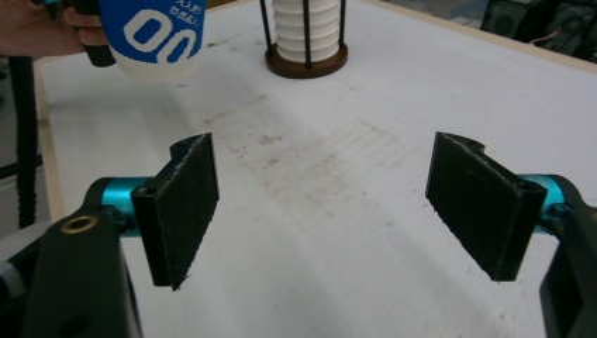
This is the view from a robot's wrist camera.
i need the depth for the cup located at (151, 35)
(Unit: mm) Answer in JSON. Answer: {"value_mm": 182}
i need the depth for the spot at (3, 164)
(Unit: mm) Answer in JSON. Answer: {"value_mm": 1256}
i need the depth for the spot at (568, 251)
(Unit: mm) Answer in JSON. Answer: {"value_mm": 64}
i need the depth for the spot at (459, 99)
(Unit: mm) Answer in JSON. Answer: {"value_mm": 312}
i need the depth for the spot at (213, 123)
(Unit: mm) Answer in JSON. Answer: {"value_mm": 316}
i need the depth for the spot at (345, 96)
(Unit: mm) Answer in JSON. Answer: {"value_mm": 333}
